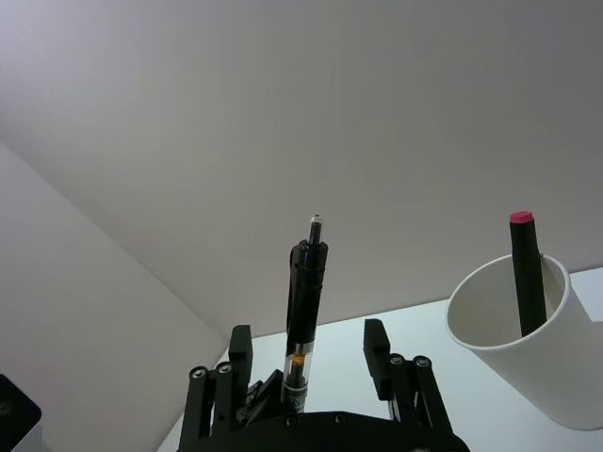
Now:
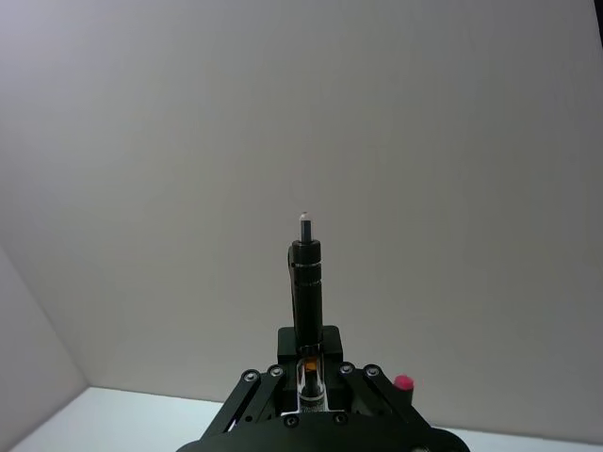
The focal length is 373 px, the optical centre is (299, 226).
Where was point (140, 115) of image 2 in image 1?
[171, 70]
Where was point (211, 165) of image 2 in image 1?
[250, 90]
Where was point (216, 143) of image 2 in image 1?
[246, 65]
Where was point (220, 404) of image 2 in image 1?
[338, 322]
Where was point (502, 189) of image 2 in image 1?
out of view
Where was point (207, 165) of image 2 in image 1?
[247, 91]
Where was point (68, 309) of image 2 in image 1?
[182, 283]
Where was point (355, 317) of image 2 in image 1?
[441, 190]
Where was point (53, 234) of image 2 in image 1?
[145, 220]
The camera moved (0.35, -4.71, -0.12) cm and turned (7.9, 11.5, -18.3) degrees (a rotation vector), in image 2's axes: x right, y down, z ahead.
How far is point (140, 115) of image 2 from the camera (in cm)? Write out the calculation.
Same point in image 1: (171, 70)
Lens distortion: small
Corrected for the turn = (171, 70) rotated by (-7.9, -11.5, 18.3) degrees = (142, 73)
Disparity in y = 73 - 115 = -42 px
Pixels from centre = 73 - 226 = -153 px
Depth = (focal length * move down - pixels from centre * move ahead) / disparity = (373 * (-4.71) - (-153) * (-0.12)) / (-42) = (-1756.83 - 18.36) / (-42) = -1775.19 / (-42) = 42.3 cm
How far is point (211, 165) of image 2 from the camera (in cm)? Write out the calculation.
Same point in image 1: (250, 90)
Lens distortion: small
Corrected for the turn = (250, 90) rotated by (-7.9, -11.5, 18.3) degrees = (214, 121)
Disparity in y = 121 - 165 = -44 px
Pixels from centre = 121 - 226 = -105 px
Depth = (focal length * move down - pixels from centre * move ahead) / disparity = (373 * (-4.71) - (-105) * (-0.12)) / (-44) = (-1756.83 - 12.6) / (-44) = -1769.43 / (-44) = 40.2 cm
